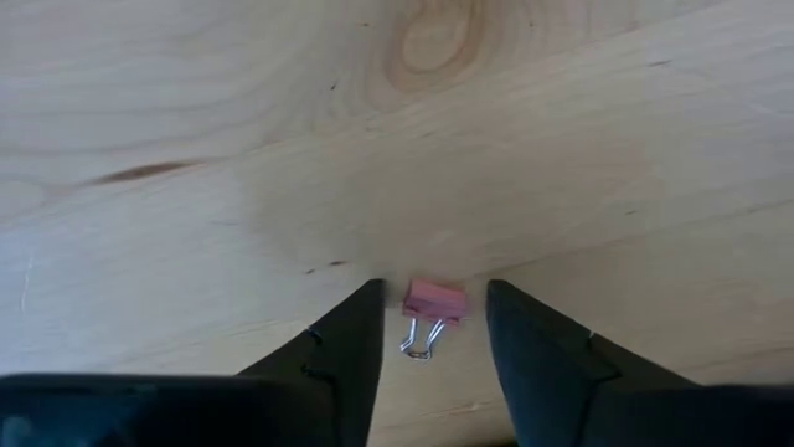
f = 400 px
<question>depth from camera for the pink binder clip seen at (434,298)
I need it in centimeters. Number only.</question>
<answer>10.3</answer>
